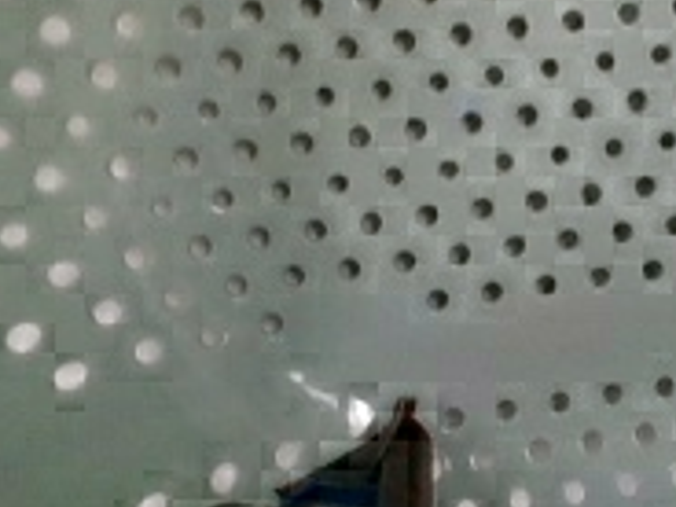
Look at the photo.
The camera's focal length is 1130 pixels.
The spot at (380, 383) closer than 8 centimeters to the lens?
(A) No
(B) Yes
A

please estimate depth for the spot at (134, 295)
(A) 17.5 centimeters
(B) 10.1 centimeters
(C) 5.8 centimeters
A

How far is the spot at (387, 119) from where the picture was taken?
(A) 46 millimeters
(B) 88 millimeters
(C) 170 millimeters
C

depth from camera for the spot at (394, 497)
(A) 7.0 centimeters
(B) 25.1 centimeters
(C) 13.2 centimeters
C

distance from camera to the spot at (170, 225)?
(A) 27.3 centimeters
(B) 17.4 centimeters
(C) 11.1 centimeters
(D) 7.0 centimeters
B

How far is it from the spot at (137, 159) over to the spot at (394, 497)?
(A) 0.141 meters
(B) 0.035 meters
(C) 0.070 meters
C

